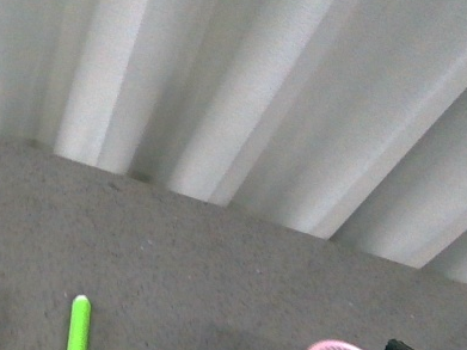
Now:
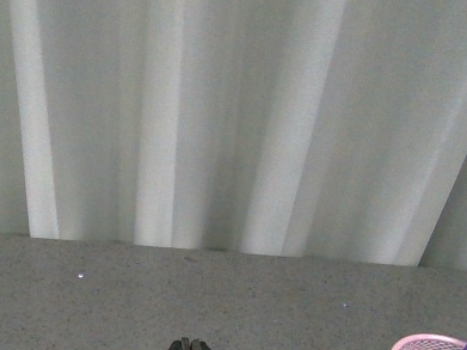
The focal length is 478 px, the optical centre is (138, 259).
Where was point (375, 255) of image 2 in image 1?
[296, 221]
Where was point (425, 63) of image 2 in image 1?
[413, 40]
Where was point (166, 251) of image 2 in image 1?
[88, 170]
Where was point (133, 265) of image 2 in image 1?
[48, 180]
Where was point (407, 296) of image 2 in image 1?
[315, 272]
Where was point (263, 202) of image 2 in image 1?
[205, 143]
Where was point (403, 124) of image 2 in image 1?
[367, 98]
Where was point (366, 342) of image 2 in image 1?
[270, 315]
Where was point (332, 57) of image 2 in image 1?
[329, 4]
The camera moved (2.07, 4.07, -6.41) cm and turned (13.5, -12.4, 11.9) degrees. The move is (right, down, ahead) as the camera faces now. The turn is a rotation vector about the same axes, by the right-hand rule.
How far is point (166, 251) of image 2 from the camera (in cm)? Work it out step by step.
In image 1: (88, 170)
Lens distortion: small
With the camera's turn undone = (88, 170) rotated by (-13.5, 12.4, -11.9) degrees = (186, 285)
Disparity in y = 285 − 251 = 34 px
Pixels from centre = 285 − 259 = 26 px
Depth = (focal length × move down − pixels from centre × move ahead) / disparity = (478 × 4.07 − 26 × (-6.41)) / 34 = (1945.46 − (-166.66)) / 34 = 2112.12 / 34 = 62.1 cm
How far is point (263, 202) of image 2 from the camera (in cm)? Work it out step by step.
In image 1: (205, 143)
Lens distortion: small
With the camera's turn undone = (205, 143) rotated by (-13.5, 12.4, -11.9) degrees = (296, 232)
Disparity in x = 296 − 263 = 33 px
Pixels from centre = 296 − 138 = 158 px
Depth = (focal length × move right − pixels from centre × move ahead) / disparity = (478 × 2.07 − 158 × (-6.41)) / 33 = (989.46 − (-1012.78)) / 33 = 2002.24 / 33 = 60.7 cm
